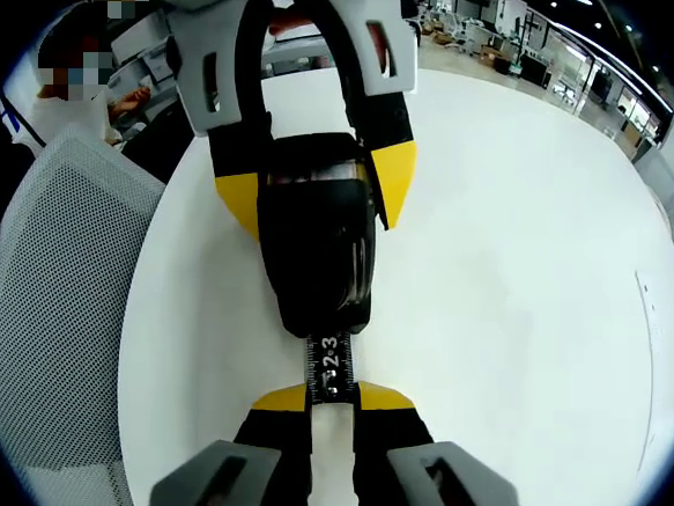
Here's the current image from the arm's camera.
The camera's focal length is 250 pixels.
1. For this image, is the short metal blade located at (330, 372) less than 8 centimeters away from the camera?
a) No
b) Yes
a) No
2. Let me know the depth of the spot at pixel (481, 275).
a) 8 centimeters
b) 4 centimeters
c) 14 centimeters
c) 14 centimeters
3. How far into the scene is the spot at pixel (446, 85), counting from the camera?
a) 18 centimeters
b) 30 centimeters
b) 30 centimeters
4. the spot at pixel (399, 243) further than 8 centimeters from cam
a) No
b) Yes
b) Yes
5. Need to know the nearer one: the spot at pixel (273, 379) or the spot at pixel (127, 246).
a) the spot at pixel (273, 379)
b) the spot at pixel (127, 246)
a) the spot at pixel (273, 379)
6. Q: distance between the spot at pixel (481, 275) and the short metal blade located at (330, 372)?
a) 11 centimeters
b) 24 centimeters
c) 8 centimeters
d) 17 centimeters
a) 11 centimeters
7. how far away is the spot at pixel (439, 338) from the camera in this shot
a) 19 centimeters
b) 28 centimeters
c) 43 centimeters
d) 13 centimeters
d) 13 centimeters
8. Does the gap between the lens and the spot at pixel (373, 184) exceed 5 centimeters?
a) No
b) Yes
b) Yes
